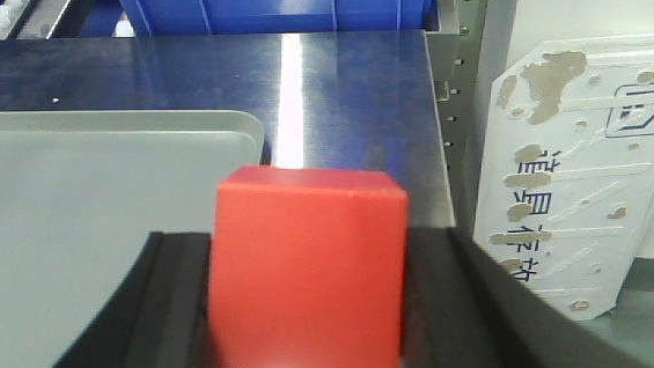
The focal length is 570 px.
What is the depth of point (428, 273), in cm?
10.0
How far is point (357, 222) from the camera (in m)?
0.098
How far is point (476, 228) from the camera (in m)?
1.027
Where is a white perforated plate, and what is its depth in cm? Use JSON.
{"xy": [580, 178], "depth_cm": 95.0}
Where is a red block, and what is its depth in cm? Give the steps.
Pixel: (310, 282)
Edge pixels: (209, 269), (402, 279)
Span in pixels = √((402 − 209)² + (279 − 269)²) = 193 px
True span ≈ 3.4 cm
Depth = focal length × true span ÷ span in pixels = 570 × 3.4 ÷ 193 = 10.0 cm
